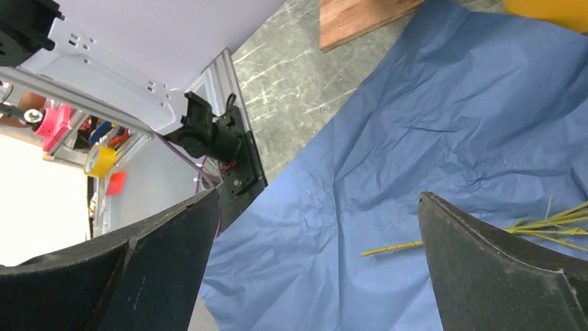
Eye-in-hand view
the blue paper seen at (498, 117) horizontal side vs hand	Right
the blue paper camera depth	37.6 centimeters
